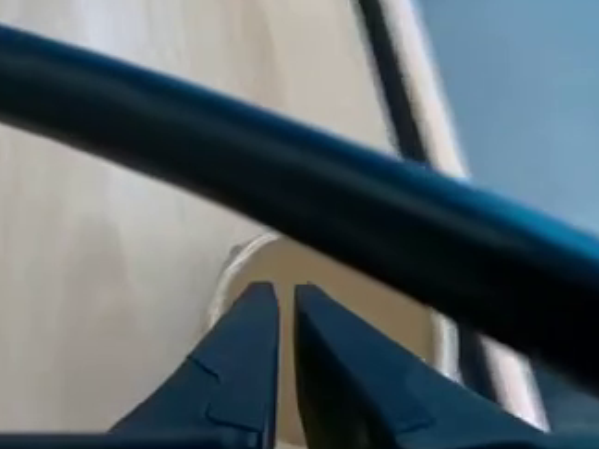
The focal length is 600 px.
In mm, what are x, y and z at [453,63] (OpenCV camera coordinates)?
(301, -319, 1221)

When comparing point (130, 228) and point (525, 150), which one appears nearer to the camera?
point (130, 228)

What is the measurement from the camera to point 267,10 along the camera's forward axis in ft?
0.867

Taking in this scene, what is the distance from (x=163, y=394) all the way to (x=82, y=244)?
187 millimetres

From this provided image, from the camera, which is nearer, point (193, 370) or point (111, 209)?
point (193, 370)

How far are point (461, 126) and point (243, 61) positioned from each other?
3.303ft

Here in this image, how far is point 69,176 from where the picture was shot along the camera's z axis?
0.240 meters

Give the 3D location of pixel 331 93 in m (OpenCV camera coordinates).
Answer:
(0.013, -0.057, 0.261)

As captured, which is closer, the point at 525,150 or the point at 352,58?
the point at 352,58

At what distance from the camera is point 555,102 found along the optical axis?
48.78 inches

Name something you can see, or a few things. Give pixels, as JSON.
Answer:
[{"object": "pale lid", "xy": [233, 281]}]

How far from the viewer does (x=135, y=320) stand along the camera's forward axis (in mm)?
235

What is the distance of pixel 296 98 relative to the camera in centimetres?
25.8

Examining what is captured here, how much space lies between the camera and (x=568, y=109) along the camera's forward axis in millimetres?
1240

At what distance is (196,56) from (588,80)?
3.917ft

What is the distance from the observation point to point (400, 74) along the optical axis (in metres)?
0.280

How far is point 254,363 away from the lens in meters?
0.073

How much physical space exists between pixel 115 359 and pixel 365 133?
5.48 inches
